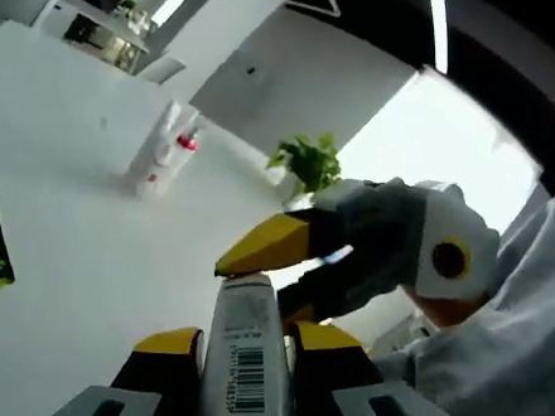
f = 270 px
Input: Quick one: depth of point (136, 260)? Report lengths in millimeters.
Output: 331mm
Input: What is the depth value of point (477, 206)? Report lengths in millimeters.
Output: 2142mm
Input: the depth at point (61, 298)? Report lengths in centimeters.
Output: 19.9cm
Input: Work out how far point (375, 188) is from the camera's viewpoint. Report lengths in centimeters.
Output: 15.4cm
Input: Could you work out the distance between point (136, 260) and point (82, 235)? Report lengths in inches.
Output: 3.4in
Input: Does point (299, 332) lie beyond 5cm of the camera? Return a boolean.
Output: true
